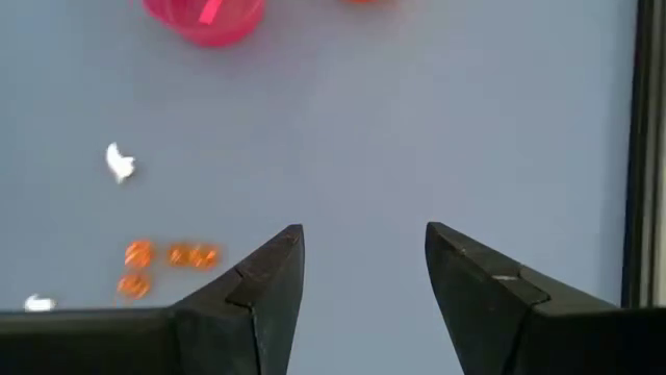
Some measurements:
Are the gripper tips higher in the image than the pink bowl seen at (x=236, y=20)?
no
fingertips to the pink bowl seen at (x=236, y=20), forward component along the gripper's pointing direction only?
about 26.2 cm
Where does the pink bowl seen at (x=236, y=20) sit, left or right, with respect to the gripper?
left
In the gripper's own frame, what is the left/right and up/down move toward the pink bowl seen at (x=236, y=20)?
left 10.1 cm, up 9.2 cm
